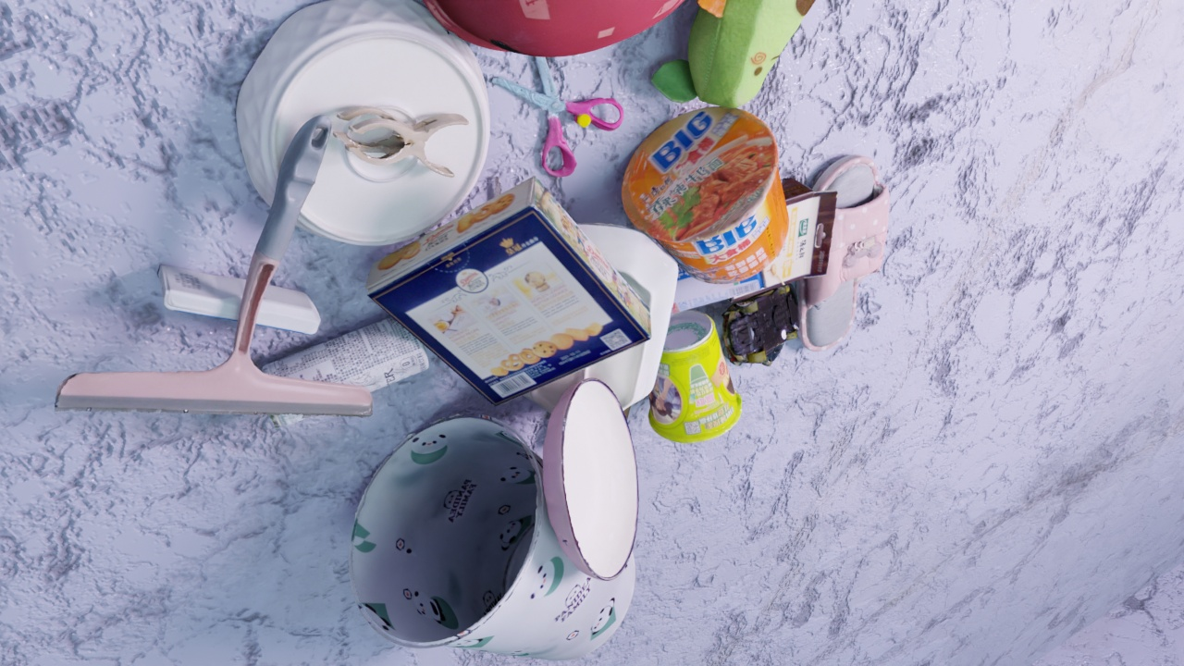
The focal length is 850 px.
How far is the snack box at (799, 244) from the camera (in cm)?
94.3
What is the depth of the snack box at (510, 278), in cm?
74.7
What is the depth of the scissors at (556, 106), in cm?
75.6
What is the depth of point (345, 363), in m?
0.743
